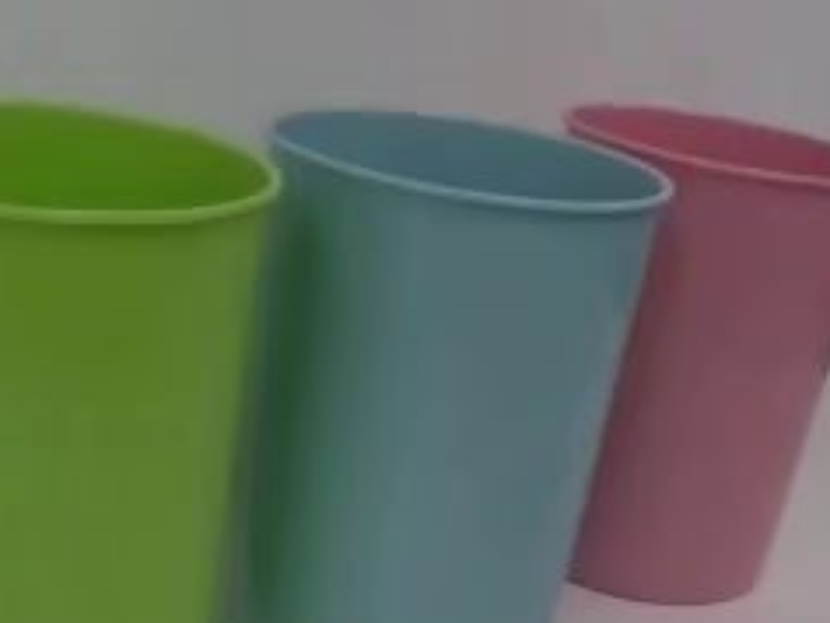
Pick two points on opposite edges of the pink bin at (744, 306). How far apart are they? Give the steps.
Physical size ~ 24.3 cm
Edge pixels: (726, 120), (726, 596)
Size in pixels = 596 - 120 = 476 px
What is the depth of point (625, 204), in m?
0.492
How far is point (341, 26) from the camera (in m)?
0.626
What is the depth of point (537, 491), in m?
0.526
